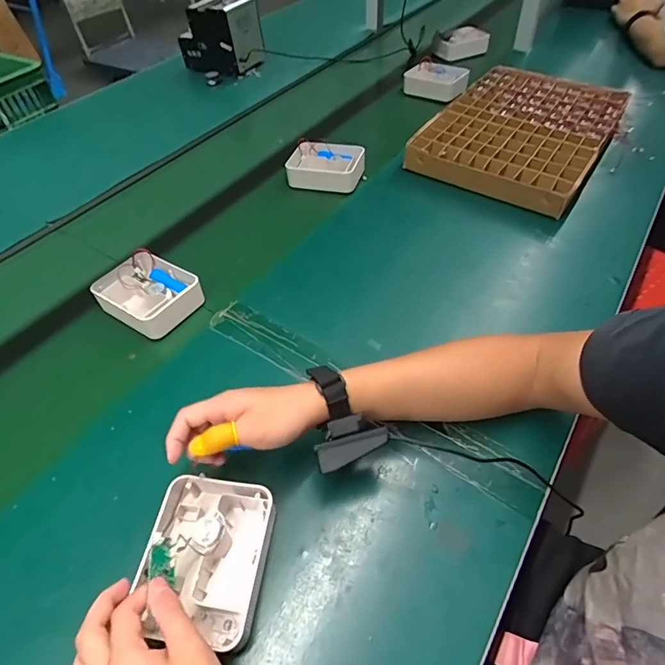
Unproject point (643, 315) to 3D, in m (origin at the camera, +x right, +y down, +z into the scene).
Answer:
(0.251, -0.014, 0.367)

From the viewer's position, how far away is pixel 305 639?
1.254 ft

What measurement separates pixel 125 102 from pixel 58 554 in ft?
3.38

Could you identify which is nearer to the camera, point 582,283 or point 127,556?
point 127,556

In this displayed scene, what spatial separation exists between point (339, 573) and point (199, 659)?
138mm

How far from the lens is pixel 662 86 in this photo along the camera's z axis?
3.039 feet

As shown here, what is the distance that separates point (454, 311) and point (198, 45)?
37.88 inches

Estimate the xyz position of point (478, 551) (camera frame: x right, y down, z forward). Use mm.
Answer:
(137, 204, 425)

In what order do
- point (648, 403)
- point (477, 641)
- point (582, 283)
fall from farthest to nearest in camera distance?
point (582, 283) > point (477, 641) > point (648, 403)

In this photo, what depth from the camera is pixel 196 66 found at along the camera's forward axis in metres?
1.13

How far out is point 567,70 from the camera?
4.296 ft

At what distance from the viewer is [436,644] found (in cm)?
37.8

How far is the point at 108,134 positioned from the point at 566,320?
3.490 feet

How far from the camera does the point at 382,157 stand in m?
1.27

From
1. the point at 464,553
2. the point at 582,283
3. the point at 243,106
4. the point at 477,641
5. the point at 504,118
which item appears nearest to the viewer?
the point at 477,641

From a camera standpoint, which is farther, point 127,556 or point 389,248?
point 389,248

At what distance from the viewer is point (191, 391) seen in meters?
0.53

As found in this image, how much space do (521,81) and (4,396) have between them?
42.09 inches

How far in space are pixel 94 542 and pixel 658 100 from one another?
1181 millimetres

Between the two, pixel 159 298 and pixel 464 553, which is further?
pixel 159 298

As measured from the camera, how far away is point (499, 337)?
1.524 ft

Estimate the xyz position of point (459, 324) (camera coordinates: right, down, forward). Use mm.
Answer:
(182, -11, 649)

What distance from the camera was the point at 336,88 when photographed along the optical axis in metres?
1.29
